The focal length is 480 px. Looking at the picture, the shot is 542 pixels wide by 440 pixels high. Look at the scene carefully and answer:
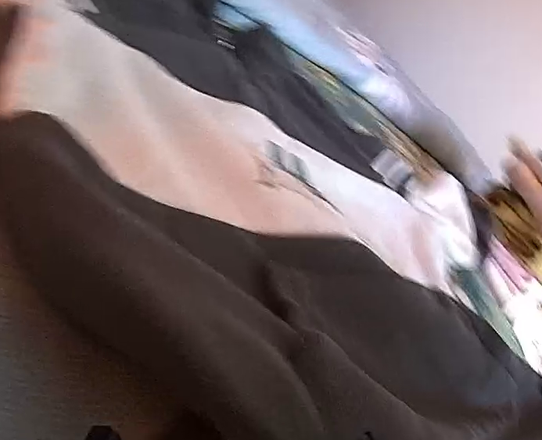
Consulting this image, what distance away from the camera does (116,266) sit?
132 millimetres

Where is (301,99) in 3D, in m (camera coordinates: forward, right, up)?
(0.449, 0.030, 0.116)

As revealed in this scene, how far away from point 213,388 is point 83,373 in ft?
0.138

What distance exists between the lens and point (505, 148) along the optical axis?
7.481 ft

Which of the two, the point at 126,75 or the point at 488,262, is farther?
the point at 488,262

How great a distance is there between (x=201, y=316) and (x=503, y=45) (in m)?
2.851

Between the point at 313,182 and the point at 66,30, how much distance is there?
0.186 m

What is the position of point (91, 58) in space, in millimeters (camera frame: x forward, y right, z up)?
(221, -88, 85)

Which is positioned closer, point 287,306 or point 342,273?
point 287,306

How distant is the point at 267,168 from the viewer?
292 mm

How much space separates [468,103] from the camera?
2.479m

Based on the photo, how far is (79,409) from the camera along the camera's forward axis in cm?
12.1

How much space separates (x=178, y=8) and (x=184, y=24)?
0.017 metres

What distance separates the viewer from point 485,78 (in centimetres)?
244.6

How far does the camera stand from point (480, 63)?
97.69 inches

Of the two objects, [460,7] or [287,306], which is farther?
[460,7]

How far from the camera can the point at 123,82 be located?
9.18 inches

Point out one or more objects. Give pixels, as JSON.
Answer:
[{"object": "dark grey fleece garment", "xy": [271, 321]}]
